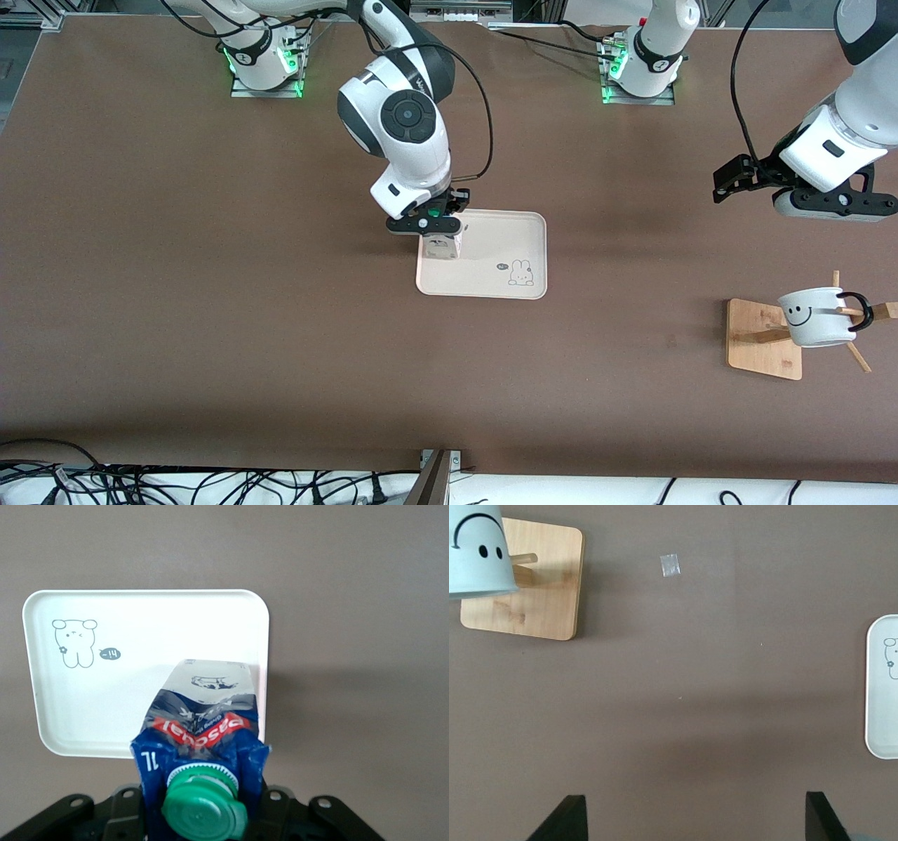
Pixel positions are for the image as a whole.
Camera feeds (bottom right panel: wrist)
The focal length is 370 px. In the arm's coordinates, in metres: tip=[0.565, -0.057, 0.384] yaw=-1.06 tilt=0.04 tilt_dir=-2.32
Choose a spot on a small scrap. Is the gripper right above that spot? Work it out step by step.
Small scrap: at (669, 566)
Going straight down, the gripper lands at: (712, 671)
Offset right in the picture ≈ -0.057 m
Offset up in the picture ≈ 0.154 m
Picture right, in the arm's axes = (cos(yaw), sin(yaw)) = (cos(-1.06), sin(-1.06)) = (0.489, -0.872)
Picture up, in the arm's axes = (-sin(yaw), cos(yaw)) = (0.872, 0.489)
Move = offset right × picture right + offset up × picture up = -0.057 × (0.489, -0.872) + 0.154 × (0.872, 0.489) = (0.106, 0.125) m
New position = tip + move = (0.565, -0.057) + (0.106, 0.125) = (0.671, 0.068) m
Distance to move = √(0.106² + 0.125²) = 0.164 m
Lined up (within 0.02 m)? 0.164 ≥ 0.02, so no
